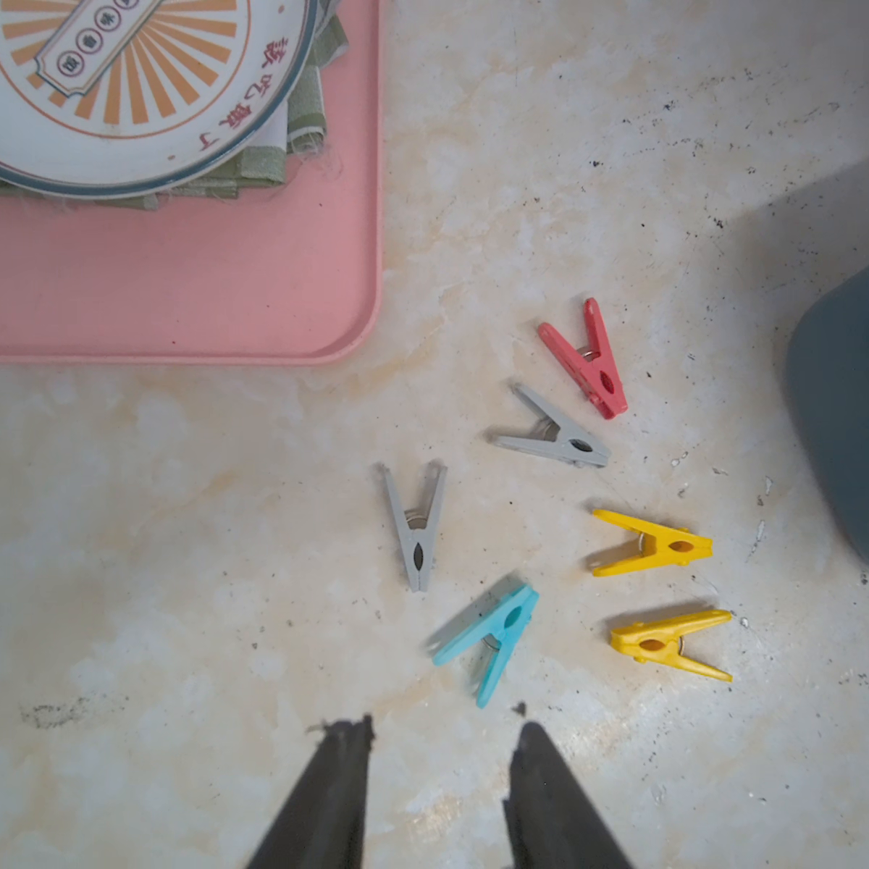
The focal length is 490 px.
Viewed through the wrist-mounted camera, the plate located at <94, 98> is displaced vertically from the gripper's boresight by 127 mm up.
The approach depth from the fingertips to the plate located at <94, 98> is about 218 mm.
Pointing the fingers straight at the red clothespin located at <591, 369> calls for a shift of 81 mm to the right and 18 mm up.
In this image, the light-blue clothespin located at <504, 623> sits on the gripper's right.
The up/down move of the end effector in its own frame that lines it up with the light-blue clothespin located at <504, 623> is 77 mm down.
